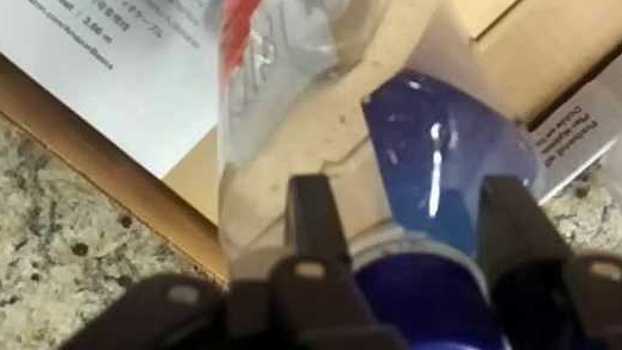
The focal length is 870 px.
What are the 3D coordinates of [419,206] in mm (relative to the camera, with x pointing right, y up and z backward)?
(20, -6, -169)

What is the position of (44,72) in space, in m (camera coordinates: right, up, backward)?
(-0.095, 0.037, -0.304)

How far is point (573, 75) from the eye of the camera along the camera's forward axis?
0.374 metres

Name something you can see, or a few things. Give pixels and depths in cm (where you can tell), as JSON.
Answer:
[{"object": "bottle", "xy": [375, 133]}, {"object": "cap", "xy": [440, 342], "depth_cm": 14.4}]

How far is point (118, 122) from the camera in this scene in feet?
1.045

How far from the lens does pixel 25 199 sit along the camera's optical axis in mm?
356

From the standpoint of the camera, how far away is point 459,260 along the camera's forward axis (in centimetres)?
15.9

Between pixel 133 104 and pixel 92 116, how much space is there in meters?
0.016

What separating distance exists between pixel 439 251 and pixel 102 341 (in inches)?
2.75

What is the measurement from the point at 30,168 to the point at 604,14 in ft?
0.797

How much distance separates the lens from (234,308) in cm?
12.7

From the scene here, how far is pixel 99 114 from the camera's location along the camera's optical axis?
0.315 metres

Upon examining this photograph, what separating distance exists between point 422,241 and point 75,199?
0.762 feet

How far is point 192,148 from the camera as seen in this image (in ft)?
1.086

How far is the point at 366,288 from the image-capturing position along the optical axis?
152mm
